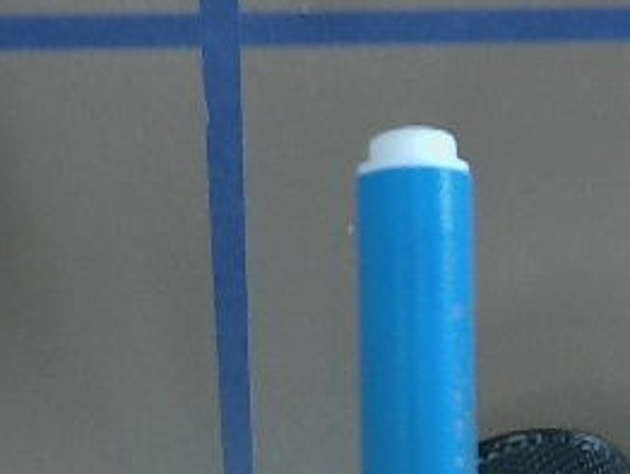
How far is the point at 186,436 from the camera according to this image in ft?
1.228

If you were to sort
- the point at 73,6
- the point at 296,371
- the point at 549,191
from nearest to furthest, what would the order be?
the point at 73,6 < the point at 549,191 < the point at 296,371

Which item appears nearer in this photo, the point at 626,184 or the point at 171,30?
the point at 171,30

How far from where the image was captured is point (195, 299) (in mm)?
339

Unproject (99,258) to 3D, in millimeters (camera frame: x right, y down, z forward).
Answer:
(-63, 6, 327)

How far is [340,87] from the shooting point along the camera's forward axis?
0.981 ft

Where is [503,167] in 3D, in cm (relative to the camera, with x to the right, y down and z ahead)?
(5.4, -2.0, 31.8)

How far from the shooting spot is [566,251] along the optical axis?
33.9cm

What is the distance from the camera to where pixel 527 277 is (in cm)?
34.4

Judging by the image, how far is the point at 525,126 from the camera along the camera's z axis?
310 millimetres

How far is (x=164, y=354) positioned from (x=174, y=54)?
4.15 inches

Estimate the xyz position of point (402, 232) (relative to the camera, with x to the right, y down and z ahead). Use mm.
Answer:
(10, -1, 129)

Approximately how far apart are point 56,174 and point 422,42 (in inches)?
4.19

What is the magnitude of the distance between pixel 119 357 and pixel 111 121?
0.086 m

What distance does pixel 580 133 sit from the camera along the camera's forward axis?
0.313m

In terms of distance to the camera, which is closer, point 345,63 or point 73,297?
point 345,63

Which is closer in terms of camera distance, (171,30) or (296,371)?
(171,30)

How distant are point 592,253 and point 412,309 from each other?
225 mm

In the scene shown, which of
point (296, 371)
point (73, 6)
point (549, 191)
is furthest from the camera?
point (296, 371)

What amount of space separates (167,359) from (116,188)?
67mm

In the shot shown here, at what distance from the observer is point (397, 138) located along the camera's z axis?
0.425 ft

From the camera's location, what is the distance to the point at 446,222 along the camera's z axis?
0.128 metres
